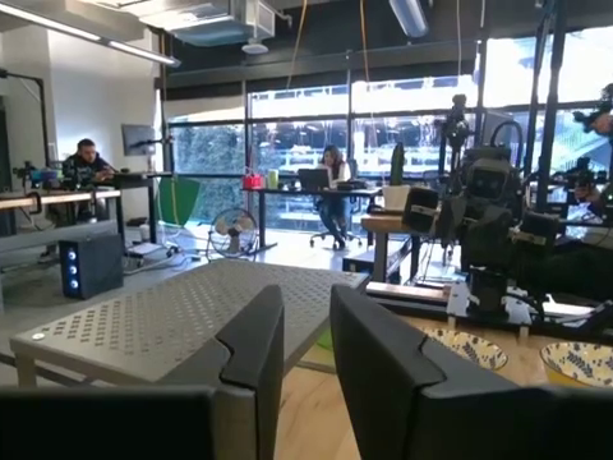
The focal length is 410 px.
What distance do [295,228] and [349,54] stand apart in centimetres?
192.5

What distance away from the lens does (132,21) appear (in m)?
4.116

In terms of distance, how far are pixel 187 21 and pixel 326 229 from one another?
2581mm

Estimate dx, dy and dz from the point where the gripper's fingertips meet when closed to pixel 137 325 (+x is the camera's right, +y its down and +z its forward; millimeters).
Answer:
(-146, 62, 233)

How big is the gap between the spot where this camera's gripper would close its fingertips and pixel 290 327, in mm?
252

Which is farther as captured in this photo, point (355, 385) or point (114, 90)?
point (114, 90)

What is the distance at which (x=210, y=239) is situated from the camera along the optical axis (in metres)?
4.543

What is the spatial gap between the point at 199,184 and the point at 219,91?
1.094 metres

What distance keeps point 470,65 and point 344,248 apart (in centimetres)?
210.9

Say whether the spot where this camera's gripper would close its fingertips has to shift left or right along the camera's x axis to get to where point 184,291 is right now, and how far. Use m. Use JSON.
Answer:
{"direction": "left", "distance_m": 0.134}

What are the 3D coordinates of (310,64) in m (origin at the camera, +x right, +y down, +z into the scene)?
(0.038, -1.749, 4.400)

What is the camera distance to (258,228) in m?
4.711

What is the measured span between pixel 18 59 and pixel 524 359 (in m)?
4.949

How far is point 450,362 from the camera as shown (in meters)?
0.067

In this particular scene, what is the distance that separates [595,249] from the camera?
6.632 feet

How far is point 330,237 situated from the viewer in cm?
474.5

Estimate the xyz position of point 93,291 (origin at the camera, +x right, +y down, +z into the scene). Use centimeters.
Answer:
(-176.1, 51.2, 326.9)

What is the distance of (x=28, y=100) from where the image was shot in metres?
3.848

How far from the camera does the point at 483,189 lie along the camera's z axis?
23.13 inches

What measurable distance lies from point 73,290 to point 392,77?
354.1 centimetres

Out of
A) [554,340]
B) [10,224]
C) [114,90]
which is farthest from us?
[114,90]

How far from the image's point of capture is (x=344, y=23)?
14.021 ft

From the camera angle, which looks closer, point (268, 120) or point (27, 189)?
point (27, 189)

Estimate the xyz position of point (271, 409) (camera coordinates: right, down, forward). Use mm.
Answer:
(-7, 33, 75)

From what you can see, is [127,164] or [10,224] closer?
[10,224]

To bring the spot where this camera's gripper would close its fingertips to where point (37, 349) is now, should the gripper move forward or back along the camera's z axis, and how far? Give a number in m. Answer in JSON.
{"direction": "forward", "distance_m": 0.184}

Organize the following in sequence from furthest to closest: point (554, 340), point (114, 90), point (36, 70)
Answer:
point (114, 90), point (36, 70), point (554, 340)
